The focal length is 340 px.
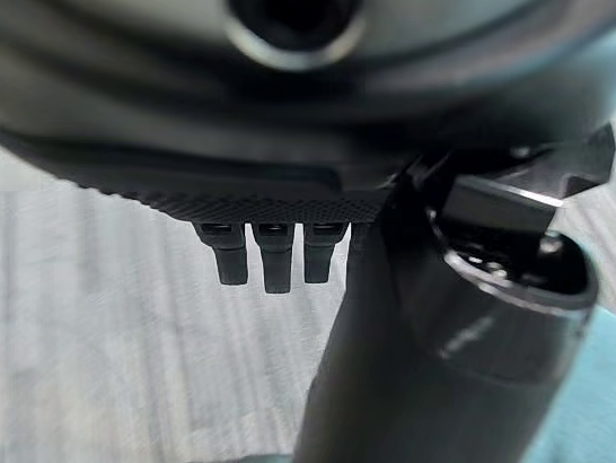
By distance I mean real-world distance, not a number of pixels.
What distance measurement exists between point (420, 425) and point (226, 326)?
0.57 m

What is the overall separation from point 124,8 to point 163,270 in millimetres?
626

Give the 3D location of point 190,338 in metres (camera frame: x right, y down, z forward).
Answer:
(-0.202, 0.183, 0.576)

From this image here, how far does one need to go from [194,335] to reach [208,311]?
0.05 metres

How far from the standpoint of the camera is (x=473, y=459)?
62mm

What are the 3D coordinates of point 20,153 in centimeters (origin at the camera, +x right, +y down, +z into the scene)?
(-4.8, -1.3, 5.9)

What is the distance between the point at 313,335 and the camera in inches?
23.57

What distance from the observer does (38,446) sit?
49.0 centimetres

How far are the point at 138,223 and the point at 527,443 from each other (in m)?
0.69

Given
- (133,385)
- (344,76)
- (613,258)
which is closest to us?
(344,76)

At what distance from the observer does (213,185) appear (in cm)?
6.5

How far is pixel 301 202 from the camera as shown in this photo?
0.08m

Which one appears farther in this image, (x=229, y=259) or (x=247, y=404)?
(x=247, y=404)

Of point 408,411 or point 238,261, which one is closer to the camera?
point 408,411

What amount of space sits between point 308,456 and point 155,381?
1.819 ft

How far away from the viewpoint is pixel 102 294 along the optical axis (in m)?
0.59

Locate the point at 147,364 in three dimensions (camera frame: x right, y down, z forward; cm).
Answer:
(-26.6, 21.9, 55.3)

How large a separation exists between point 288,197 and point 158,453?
599mm

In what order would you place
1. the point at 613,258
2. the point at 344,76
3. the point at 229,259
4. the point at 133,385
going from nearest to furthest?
the point at 344,76, the point at 229,259, the point at 133,385, the point at 613,258

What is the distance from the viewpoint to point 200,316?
1.941 feet

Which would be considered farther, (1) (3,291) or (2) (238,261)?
(1) (3,291)

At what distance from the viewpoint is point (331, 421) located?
0.252 feet

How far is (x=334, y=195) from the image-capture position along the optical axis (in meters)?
0.07
